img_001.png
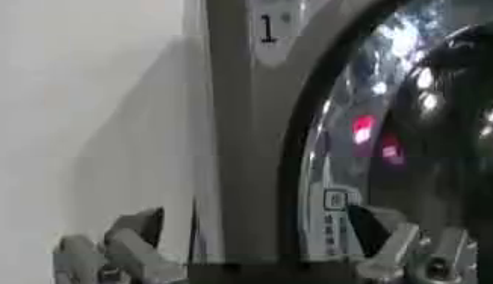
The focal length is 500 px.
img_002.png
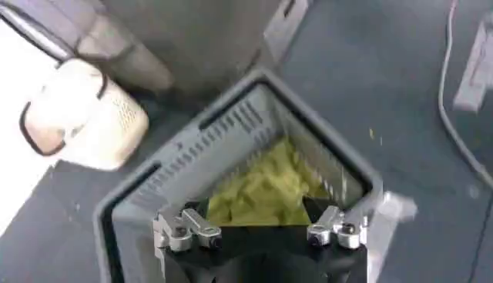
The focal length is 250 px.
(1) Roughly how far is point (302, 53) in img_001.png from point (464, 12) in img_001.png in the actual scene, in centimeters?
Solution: Best guess: 17.7 centimetres.
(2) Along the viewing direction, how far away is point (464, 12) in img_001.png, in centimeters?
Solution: Somewhere near 51.7 centimetres.
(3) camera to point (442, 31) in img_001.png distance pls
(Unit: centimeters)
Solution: About 51.5 centimetres from the camera.
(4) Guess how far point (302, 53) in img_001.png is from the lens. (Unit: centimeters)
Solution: About 50.7 centimetres.
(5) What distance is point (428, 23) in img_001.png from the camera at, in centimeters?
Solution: I'd estimate 51.3 centimetres.
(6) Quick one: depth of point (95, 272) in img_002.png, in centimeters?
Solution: I'd say 54.6 centimetres.
